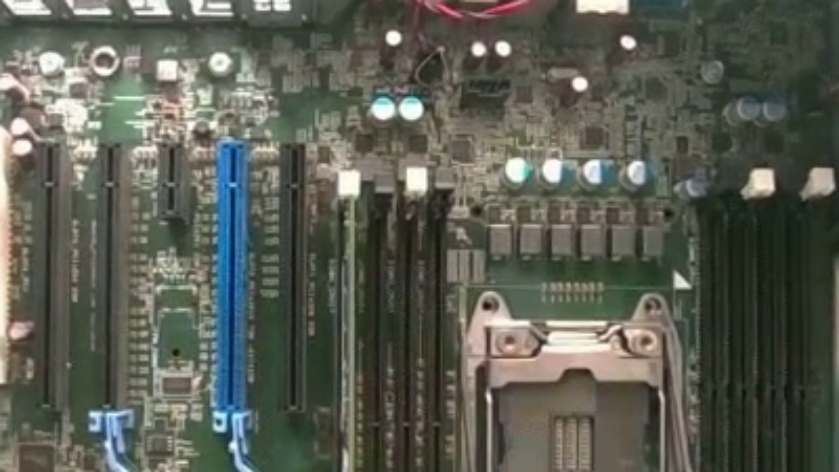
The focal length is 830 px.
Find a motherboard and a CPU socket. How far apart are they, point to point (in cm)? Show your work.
Motherboard: at (414, 326), depth ≈ 28.4 cm
CPU socket: at (567, 420), depth ≈ 28.3 cm
Difference in the image plane ≈ 6.2 cm
Depth difference = 28.4 - 28.3 = 0.1 cm
Total distance = √(difference in the image plane² + depth difference²) = √(6.2² + 0.1²) = 6.2 cm
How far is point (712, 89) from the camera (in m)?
0.289
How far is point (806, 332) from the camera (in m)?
0.284
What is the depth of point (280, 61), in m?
0.288
